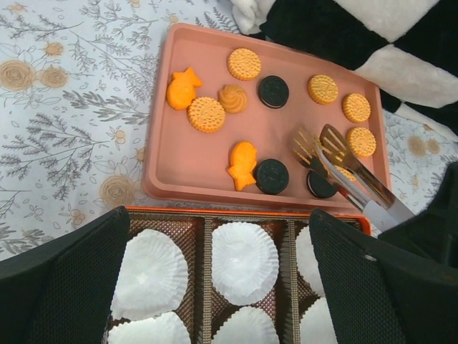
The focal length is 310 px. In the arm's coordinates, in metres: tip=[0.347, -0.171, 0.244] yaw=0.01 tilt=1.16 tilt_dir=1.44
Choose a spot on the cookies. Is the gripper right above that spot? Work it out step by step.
Cookies: at (244, 64)
Where the gripper would land: (162, 239)
Gap right in the image: about 0.096 m
Gap up in the image: about 0.240 m
Image right, in the arm's axes = (cos(yaw), sin(yaw)) = (cos(0.01), sin(0.01)) = (1.000, 0.010)
Image up, in the arm's axes = (-sin(yaw), cos(yaw)) = (-0.010, 1.000)
Move = gap right * image right + gap up * image up = 0.096 * (1.000, 0.010) + 0.240 * (-0.010, 1.000) = (0.094, 0.241) m
New position = tip + move = (0.347, -0.171) + (0.094, 0.241) = (0.441, 0.070) m
Distance to move = sqrt(0.094^2 + 0.241^2) = 0.259 m
Lined up (within 0.02 m)? 0.259 >= 0.02, so no
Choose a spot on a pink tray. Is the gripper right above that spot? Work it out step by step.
Pink tray: at (205, 154)
Where the gripper would land: (162, 239)
Gap right in the image: about 0.048 m
Gap up in the image: about 0.107 m
Image right, in the arm's axes = (cos(yaw), sin(yaw)) = (cos(0.01), sin(0.01)) = (1.000, 0.010)
Image up, in the arm's axes = (-sin(yaw), cos(yaw)) = (-0.010, 1.000)
Move = gap right * image right + gap up * image up = 0.048 * (1.000, 0.010) + 0.107 * (-0.010, 1.000) = (0.047, 0.107) m
New position = tip + move = (0.347, -0.171) + (0.047, 0.107) = (0.394, -0.064) m
Distance to move = sqrt(0.047^2 + 0.107^2) = 0.117 m
Lined up (within 0.02 m)? 0.117 >= 0.02, so no
